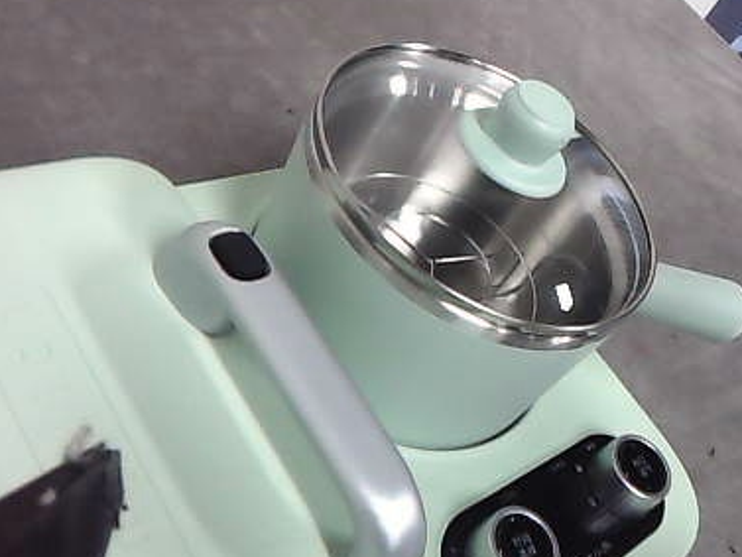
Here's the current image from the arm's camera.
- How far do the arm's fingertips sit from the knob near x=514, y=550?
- approximately 23.4 centimetres
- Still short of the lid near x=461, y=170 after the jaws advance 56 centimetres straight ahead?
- no
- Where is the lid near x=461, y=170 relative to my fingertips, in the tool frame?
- right 0.5 centimetres, down 2.5 centimetres, forward 25.0 centimetres
